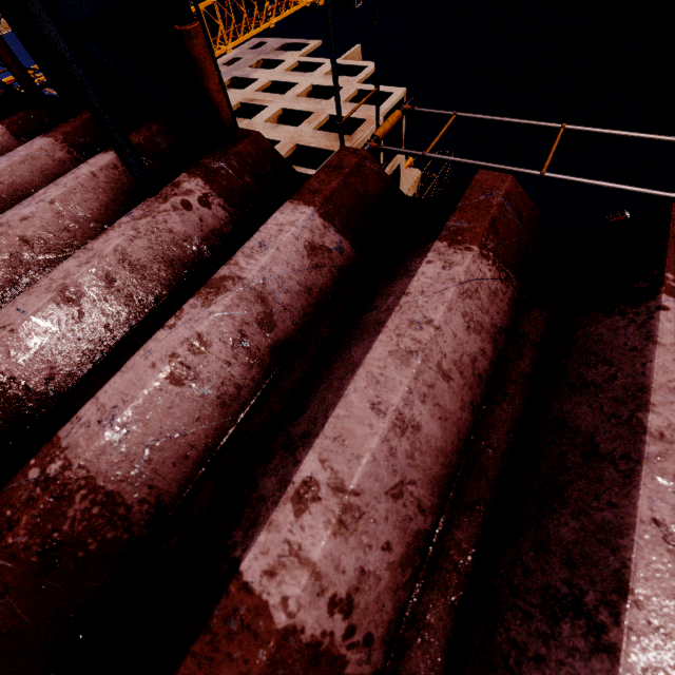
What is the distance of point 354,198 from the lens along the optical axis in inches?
45.1

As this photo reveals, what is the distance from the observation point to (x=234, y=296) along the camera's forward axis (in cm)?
88

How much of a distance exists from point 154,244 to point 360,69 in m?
33.6

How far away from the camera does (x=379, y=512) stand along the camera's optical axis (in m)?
0.60

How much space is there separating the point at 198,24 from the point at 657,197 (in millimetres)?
1981

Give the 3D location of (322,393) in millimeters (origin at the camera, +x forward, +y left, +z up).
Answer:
(755, 34, -126)

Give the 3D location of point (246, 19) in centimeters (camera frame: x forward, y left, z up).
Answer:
(2320, 627, 2186)

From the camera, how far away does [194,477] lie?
30.2 inches

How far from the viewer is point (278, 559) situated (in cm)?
54

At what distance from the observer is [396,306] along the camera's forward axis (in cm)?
80

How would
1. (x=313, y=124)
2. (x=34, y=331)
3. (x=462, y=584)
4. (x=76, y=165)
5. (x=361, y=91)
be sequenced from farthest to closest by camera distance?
(x=361, y=91) → (x=313, y=124) → (x=76, y=165) → (x=34, y=331) → (x=462, y=584)

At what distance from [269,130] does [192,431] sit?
2596 centimetres

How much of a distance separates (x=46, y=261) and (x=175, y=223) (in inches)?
20.9

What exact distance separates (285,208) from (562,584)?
3.58ft

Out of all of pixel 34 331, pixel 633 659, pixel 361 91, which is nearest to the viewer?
pixel 633 659

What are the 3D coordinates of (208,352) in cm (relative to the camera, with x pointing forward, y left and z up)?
(83, 32, -4)

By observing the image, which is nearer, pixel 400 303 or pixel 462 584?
pixel 462 584

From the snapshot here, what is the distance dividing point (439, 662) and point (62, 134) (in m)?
2.39

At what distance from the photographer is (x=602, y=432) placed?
63 cm

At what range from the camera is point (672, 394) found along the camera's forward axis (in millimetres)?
609

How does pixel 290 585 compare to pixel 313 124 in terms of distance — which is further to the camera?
pixel 313 124

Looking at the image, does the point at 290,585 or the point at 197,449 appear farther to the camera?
the point at 197,449

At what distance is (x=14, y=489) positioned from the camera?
655 mm
